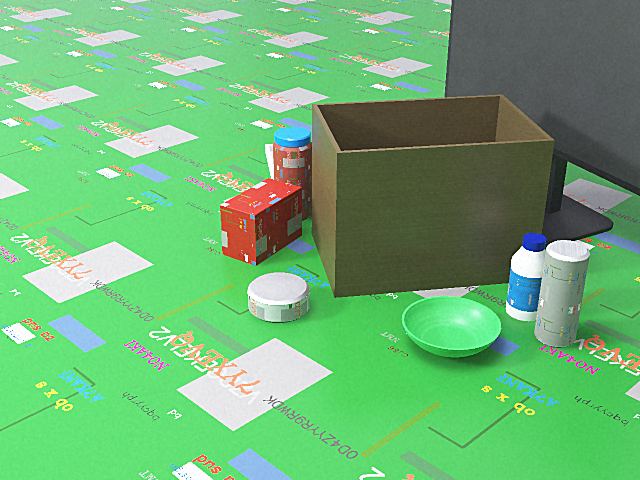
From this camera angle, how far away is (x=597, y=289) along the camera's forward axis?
4.157ft

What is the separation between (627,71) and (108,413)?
2.758 ft

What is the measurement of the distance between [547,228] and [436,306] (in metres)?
0.336

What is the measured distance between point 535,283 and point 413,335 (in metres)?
0.191

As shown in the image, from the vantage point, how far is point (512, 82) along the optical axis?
1.460 meters

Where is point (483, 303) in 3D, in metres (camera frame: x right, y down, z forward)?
(0.230, 0.089, 1.231)

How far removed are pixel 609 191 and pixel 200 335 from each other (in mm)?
825

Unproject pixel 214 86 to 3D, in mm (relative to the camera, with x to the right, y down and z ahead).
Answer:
(-254, -369, 2105)

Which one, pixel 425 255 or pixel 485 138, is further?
pixel 485 138

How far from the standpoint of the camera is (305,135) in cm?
140.0

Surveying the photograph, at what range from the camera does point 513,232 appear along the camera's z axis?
1.243 meters

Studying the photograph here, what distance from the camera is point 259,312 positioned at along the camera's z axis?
1179mm

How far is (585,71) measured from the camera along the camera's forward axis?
4.300 ft

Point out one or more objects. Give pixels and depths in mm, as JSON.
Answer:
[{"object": "can", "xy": [278, 297], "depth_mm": 1174}, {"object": "jar", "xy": [294, 162], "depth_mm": 1400}]

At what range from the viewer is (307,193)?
1.436 metres

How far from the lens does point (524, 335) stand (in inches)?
45.66

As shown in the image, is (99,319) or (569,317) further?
(99,319)

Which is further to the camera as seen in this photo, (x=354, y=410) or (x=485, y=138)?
(x=485, y=138)
